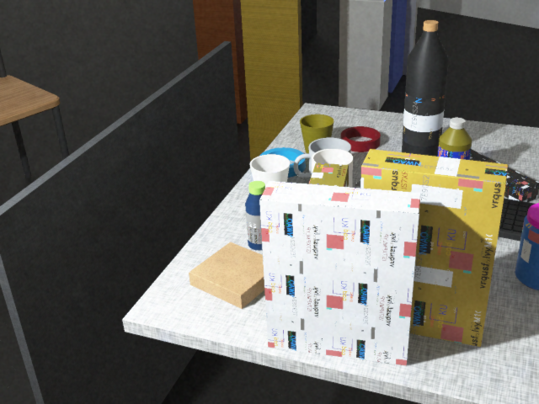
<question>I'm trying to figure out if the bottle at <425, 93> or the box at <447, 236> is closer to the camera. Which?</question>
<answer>The box is nearer the lens.</answer>
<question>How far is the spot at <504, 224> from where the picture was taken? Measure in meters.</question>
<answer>The camera is 1.30 m from the spot at <504, 224>.</answer>
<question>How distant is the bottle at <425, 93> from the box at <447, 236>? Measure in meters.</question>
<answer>Looks like 0.60 m.</answer>
